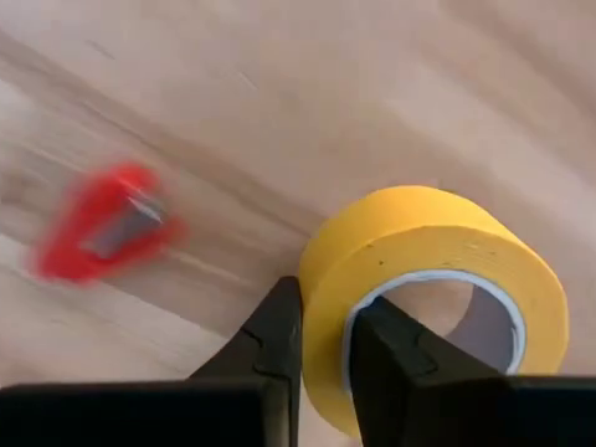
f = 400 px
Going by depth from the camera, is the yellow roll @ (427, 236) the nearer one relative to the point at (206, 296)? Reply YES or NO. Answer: YES
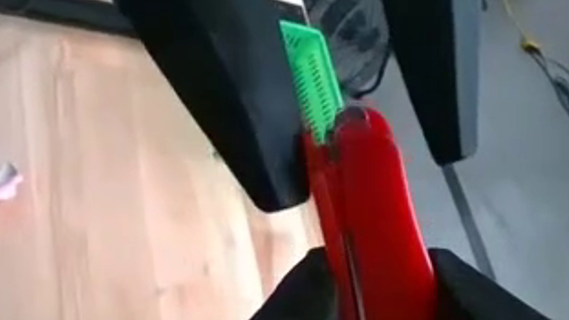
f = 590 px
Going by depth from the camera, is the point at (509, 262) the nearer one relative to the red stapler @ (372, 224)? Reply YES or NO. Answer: NO
